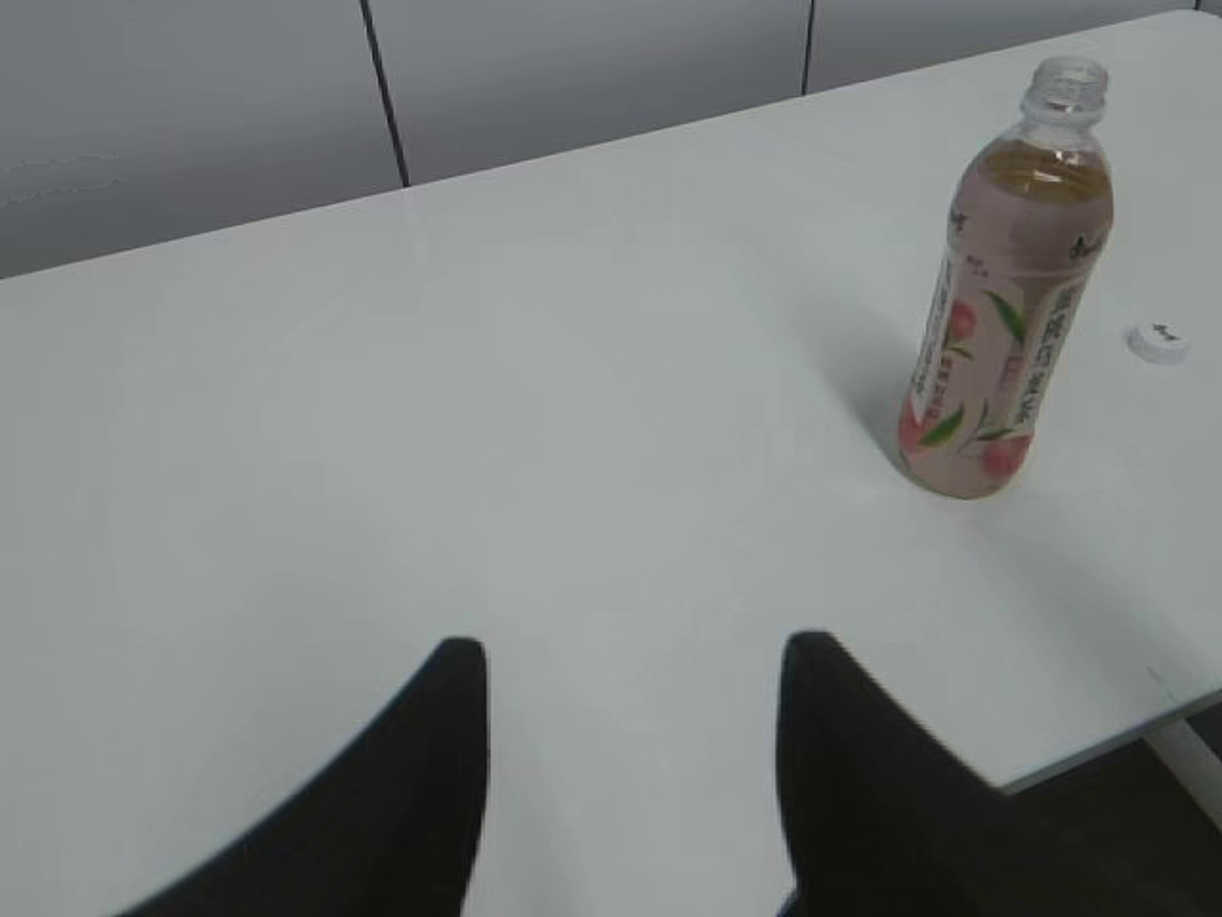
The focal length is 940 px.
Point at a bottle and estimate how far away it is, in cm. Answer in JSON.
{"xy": [1028, 228], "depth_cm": 37.7}
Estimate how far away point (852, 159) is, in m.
0.720
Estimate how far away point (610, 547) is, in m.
0.458
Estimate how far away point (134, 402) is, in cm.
55.5
